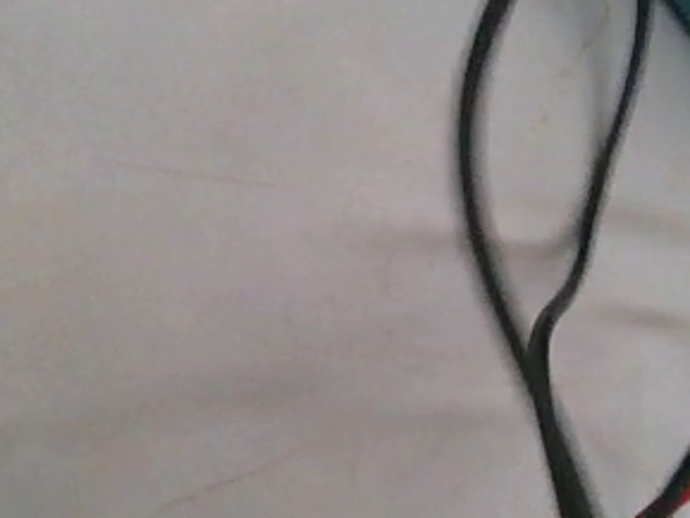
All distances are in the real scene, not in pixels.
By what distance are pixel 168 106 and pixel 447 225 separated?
0.056 m

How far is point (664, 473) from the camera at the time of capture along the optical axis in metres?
0.201

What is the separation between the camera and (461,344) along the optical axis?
0.167 m

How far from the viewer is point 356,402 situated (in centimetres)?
15.2

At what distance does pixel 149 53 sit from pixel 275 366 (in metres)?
0.049

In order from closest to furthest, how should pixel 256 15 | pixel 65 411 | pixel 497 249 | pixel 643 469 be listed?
pixel 65 411 < pixel 256 15 < pixel 497 249 < pixel 643 469

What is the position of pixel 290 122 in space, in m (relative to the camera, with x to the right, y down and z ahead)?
(-0.009, -0.021, 0.148)

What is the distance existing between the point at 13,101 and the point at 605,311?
0.123 metres

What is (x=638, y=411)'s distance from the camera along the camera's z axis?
197 mm

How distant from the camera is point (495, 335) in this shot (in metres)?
0.172

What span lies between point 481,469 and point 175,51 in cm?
8.9

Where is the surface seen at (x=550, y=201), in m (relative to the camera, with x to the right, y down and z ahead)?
(0.040, -0.011, 0.184)

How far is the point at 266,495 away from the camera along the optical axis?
140 mm

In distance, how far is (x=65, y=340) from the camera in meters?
0.123

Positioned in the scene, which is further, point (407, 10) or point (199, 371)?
point (407, 10)

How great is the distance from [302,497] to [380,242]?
0.044 metres

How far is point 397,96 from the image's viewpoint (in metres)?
0.162

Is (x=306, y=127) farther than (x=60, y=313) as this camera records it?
Yes

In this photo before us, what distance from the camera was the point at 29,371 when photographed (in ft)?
0.394

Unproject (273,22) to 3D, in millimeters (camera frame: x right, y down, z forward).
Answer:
(-11, -36, 148)

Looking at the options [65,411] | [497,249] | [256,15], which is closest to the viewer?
[65,411]

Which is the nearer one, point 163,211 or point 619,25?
point 163,211

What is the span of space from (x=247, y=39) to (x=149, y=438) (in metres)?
0.061
